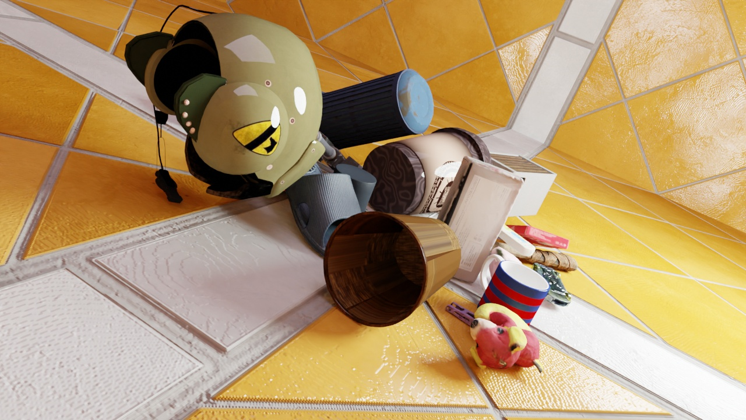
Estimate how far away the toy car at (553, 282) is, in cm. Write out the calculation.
Edges: (539, 263), (563, 306)
Actual span ≈ 8.1 cm
Span in pixels = √((563 − 539)² + (306 − 263)²) = 49 px
Focal length ≈ 530 px
Depth = focal length × actual span ÷ span in pixels = 530 × 8.1 ÷ 49 = 87.6 cm
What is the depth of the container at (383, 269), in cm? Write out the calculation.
Edges: (323, 265), (459, 265)
Actual span ≈ 17.3 cm
Span in pixels = 459 − 323 = 136 px
Depth = focal length × actual span ÷ span in pixels = 530 × 17.3 ÷ 136 = 67.4 cm
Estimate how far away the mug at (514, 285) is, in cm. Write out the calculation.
Edges: (480, 276), (544, 300)
Actual span ≈ 9.7 cm
Span in pixels = √((544 − 480)² + (300 − 276)²) = 68 px
Depth = focal length × actual span ÷ span in pixels = 530 × 9.7 ÷ 68 = 75.6 cm
